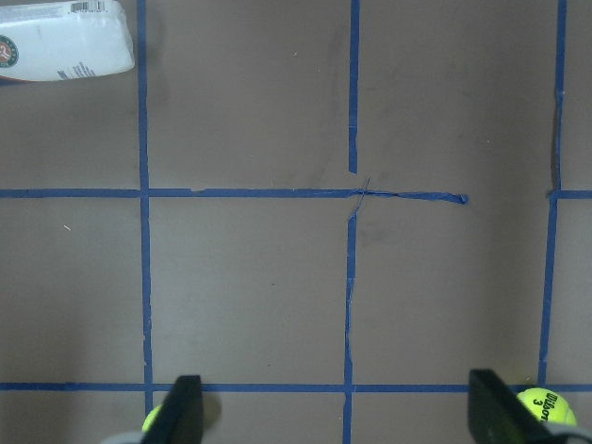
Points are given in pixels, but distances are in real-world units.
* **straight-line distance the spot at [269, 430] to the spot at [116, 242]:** 29.6cm
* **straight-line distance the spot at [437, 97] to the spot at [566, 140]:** 15.9cm
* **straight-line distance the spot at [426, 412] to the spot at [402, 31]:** 45.4cm
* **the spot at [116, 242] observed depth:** 51.9cm
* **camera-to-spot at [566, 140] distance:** 50.5cm
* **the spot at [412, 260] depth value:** 51.9cm
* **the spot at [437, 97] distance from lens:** 50.1cm
